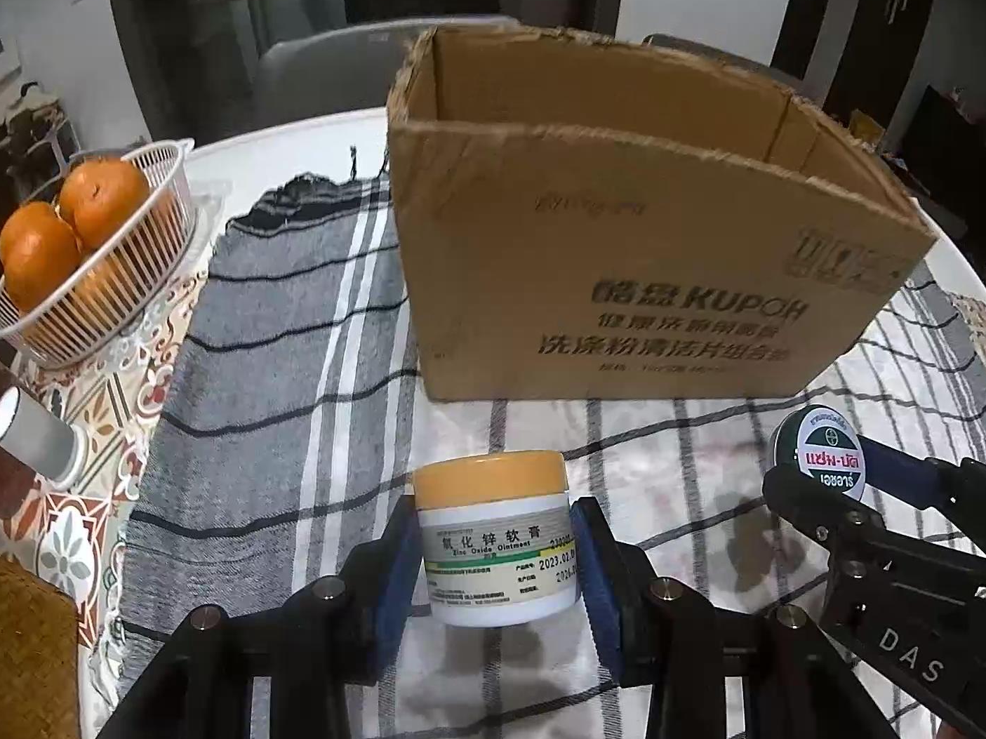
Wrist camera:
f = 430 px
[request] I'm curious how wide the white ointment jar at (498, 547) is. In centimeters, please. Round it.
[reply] around 4 cm
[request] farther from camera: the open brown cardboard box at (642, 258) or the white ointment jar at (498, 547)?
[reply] the open brown cardboard box
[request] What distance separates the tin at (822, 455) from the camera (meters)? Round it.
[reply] around 0.13 m
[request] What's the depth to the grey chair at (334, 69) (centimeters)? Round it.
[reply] around 40 cm
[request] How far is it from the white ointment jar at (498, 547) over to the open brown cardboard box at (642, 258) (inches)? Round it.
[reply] around 4 in
